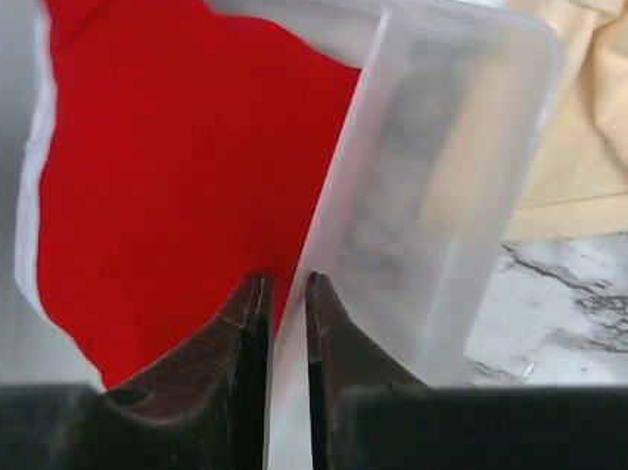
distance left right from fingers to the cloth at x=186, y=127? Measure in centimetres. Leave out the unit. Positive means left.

2.6

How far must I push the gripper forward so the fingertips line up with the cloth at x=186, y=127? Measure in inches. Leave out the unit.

1.1

